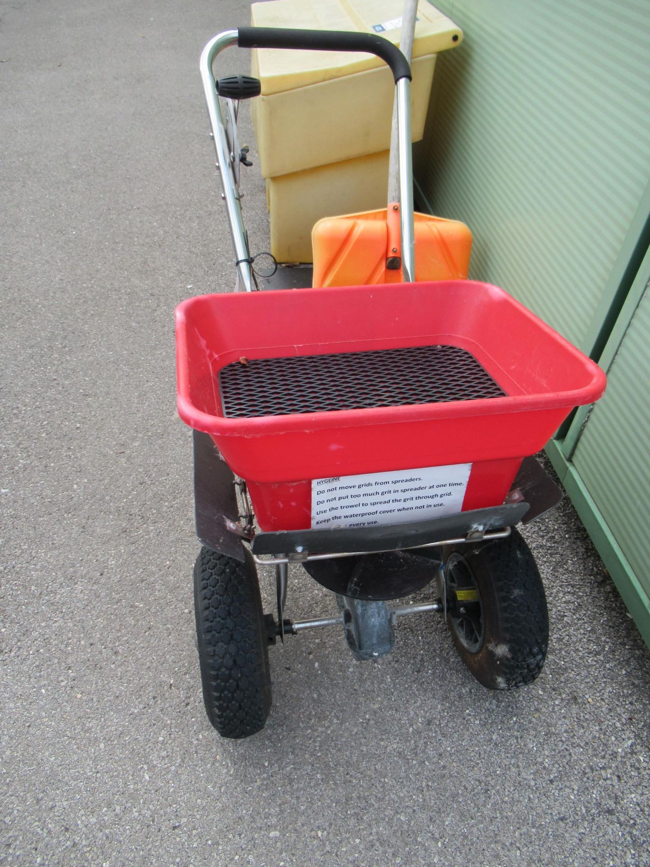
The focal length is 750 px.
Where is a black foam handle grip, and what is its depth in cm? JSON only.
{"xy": [326, 44], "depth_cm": 132.9}
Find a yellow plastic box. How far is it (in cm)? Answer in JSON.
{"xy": [322, 200], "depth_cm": 227.1}
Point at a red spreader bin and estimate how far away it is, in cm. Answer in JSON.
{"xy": [373, 384], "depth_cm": 112.8}
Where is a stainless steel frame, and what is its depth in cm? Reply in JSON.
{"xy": [225, 155], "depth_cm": 147.6}
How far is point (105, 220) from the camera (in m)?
2.87
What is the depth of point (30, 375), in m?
2.09
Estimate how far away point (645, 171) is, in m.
1.33
